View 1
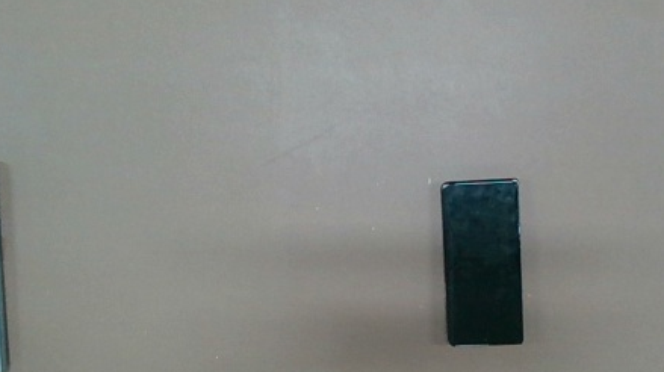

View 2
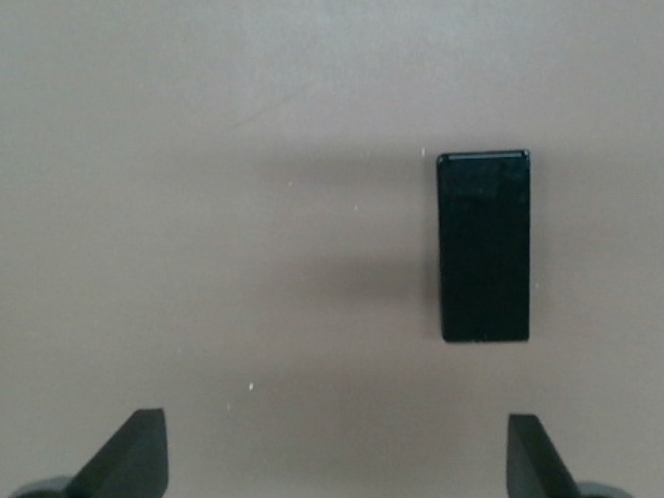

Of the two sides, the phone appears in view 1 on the right.
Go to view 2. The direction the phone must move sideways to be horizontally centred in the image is left.
